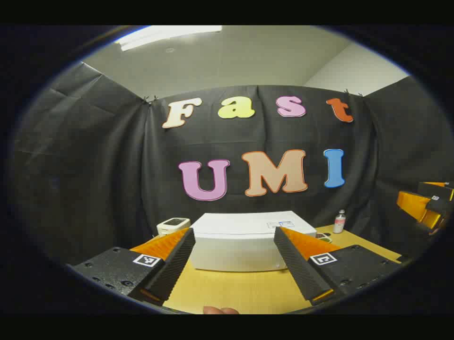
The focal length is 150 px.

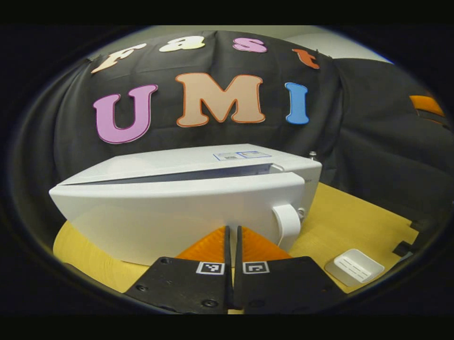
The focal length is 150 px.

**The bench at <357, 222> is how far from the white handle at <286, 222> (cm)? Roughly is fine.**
37

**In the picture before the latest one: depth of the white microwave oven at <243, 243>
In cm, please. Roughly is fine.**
39

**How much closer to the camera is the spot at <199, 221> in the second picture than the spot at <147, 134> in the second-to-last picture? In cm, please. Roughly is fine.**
77

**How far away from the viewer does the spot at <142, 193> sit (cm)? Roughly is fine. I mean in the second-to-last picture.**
88

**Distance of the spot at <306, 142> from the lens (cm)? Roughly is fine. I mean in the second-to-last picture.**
77

